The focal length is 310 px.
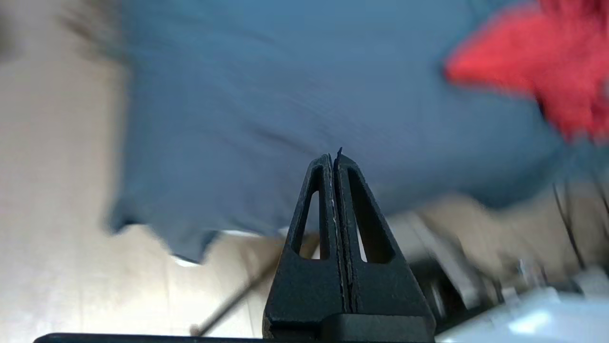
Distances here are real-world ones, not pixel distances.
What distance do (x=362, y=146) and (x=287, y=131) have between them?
9.3cm

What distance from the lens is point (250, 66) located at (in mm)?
361

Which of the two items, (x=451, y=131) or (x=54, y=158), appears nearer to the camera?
(x=451, y=131)

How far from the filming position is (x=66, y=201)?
0.772 m

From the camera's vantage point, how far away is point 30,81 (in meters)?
0.793

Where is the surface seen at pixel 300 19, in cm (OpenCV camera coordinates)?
(-0.5, -19.6, 38.7)

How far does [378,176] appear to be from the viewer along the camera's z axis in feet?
1.248

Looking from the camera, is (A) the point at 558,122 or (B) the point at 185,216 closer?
(B) the point at 185,216

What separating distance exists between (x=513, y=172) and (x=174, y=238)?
441 mm

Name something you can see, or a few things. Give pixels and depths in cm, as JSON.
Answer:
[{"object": "garment", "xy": [532, 81], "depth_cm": 42.7}, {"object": "sheet", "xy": [285, 95], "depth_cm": 36.3}]

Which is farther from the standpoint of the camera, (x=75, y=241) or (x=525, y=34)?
(x=75, y=241)

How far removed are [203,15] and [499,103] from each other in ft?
1.335

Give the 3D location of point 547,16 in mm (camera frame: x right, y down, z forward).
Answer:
(359, -237, 456)

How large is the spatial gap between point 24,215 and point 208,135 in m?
0.828

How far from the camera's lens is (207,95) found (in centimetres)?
34.6

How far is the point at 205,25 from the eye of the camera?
35.5 cm

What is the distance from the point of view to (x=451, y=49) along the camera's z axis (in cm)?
43.4

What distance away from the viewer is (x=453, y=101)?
0.417 meters
